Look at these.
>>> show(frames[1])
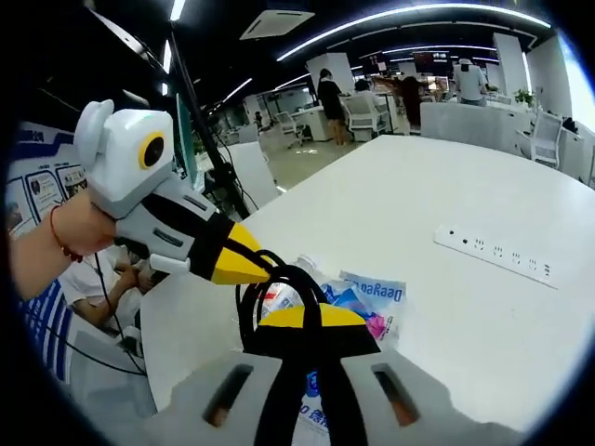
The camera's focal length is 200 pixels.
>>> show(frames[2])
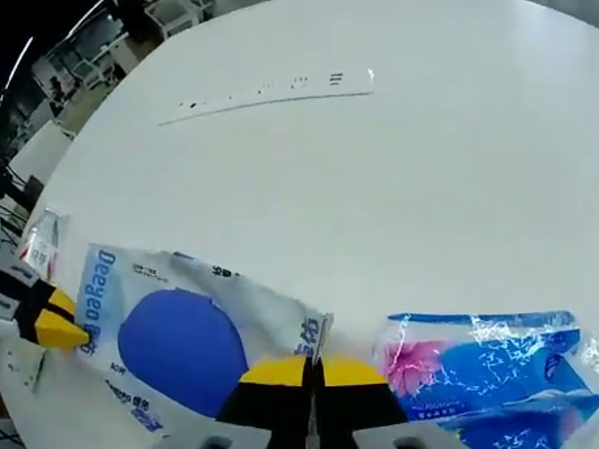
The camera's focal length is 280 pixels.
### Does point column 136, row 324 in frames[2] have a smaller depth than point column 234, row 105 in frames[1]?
yes

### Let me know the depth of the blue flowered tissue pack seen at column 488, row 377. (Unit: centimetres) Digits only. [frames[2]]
9.6

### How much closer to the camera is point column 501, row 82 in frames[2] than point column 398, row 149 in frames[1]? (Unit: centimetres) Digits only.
46.3

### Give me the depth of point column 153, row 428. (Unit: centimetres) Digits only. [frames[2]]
13.4

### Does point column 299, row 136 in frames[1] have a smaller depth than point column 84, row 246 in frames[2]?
no

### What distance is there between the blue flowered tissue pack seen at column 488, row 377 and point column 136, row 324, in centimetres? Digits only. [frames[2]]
21.7

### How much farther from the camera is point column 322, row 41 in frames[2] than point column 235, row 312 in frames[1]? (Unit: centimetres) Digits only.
5.3

